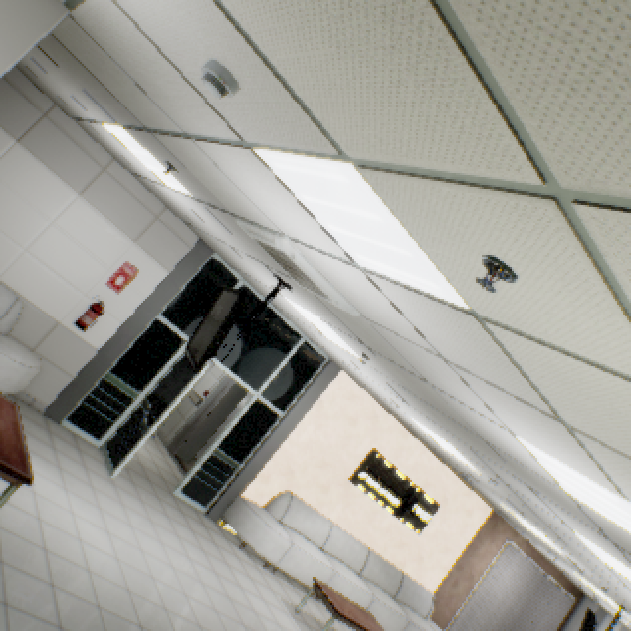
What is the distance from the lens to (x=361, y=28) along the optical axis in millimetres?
1524

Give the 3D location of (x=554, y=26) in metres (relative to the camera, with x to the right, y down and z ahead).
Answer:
(0.43, -0.52, 1.08)

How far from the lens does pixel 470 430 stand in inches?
252

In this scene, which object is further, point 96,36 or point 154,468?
point 154,468

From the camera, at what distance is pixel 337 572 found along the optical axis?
1161 centimetres

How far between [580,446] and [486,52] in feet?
9.72

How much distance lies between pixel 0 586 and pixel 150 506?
422 cm

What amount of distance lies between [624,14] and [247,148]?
2503 millimetres

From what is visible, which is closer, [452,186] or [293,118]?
[452,186]

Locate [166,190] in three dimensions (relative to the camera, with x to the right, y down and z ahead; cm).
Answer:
(-175, -150, 742)

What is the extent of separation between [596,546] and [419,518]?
6.61m

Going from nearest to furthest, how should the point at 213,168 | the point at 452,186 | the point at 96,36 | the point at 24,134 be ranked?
the point at 452,186, the point at 96,36, the point at 213,168, the point at 24,134

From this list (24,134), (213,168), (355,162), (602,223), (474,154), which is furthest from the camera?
(24,134)

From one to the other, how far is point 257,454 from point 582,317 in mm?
9518

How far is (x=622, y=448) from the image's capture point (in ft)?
10.2

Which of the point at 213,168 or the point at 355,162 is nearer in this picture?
the point at 355,162

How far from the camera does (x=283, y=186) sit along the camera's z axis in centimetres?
341

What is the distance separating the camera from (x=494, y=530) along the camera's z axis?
14917 mm

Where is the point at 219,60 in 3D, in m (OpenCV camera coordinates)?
(-0.38, -1.01, 2.43)

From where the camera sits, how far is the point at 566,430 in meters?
3.59

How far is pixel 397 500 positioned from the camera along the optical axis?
42.6ft

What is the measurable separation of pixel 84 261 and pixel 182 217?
147 centimetres

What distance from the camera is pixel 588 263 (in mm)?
1752
